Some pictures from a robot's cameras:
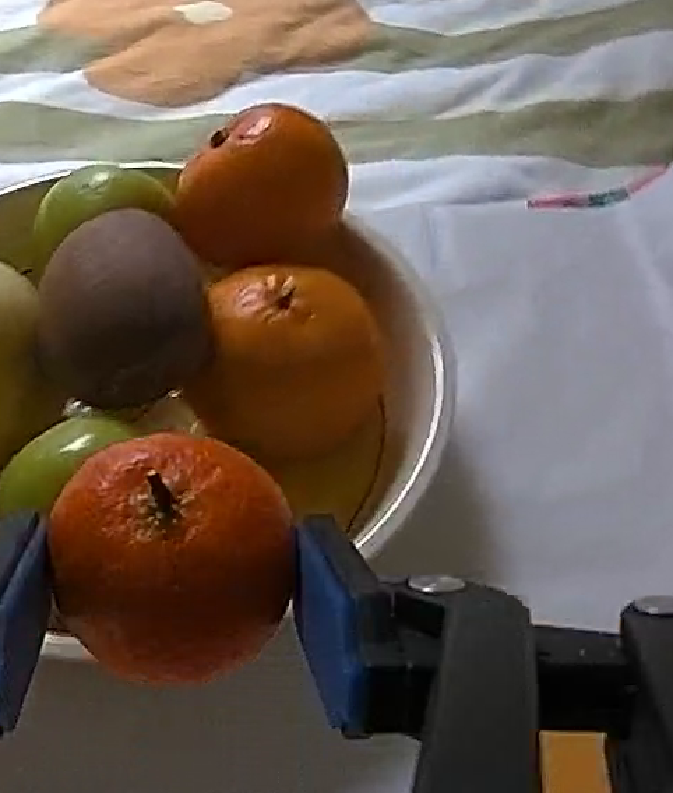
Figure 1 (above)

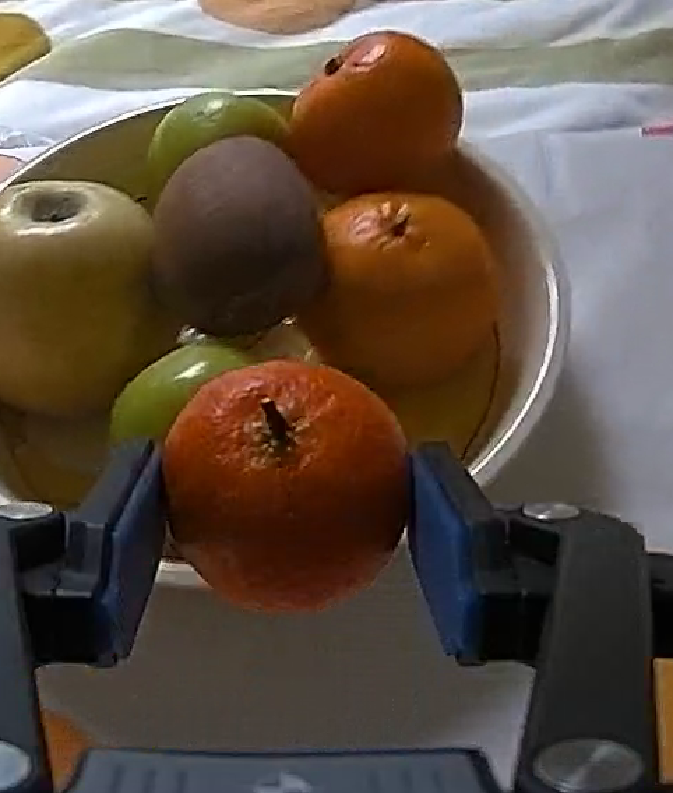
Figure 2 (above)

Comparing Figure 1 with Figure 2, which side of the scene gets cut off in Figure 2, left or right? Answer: right
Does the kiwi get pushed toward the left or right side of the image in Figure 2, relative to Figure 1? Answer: right
